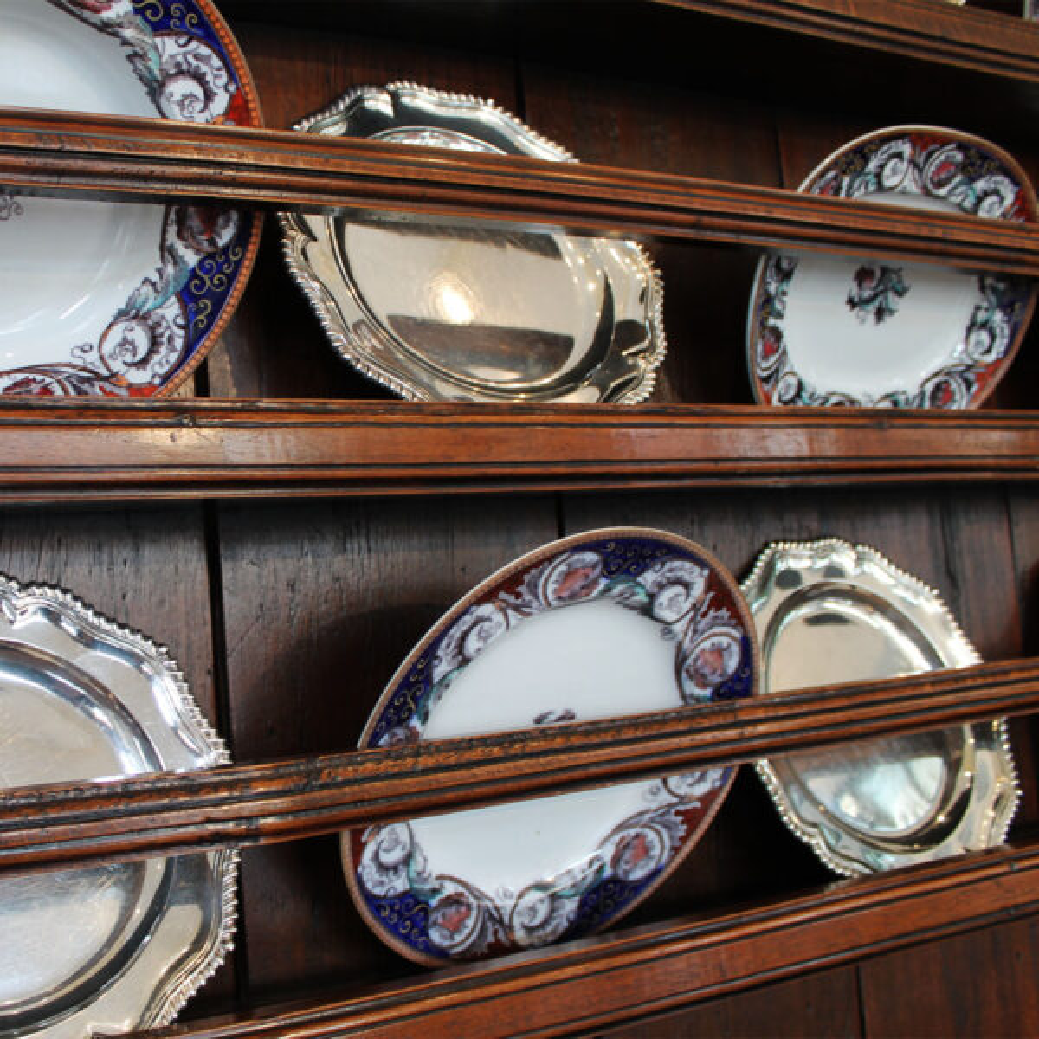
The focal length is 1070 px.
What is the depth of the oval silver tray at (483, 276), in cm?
58.1
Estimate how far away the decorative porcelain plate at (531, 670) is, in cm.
53.6
